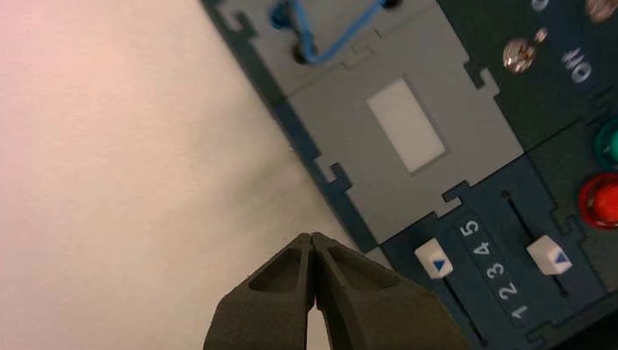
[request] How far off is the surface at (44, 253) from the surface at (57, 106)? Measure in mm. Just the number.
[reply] 86
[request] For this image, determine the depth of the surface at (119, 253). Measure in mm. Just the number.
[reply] 209
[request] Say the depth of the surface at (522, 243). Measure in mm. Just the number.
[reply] 206
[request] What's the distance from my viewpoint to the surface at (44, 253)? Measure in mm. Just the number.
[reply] 207
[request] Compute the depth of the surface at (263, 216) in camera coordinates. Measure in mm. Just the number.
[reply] 210
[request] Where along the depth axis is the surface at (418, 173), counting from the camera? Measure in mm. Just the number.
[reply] 200
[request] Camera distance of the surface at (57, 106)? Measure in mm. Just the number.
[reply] 200
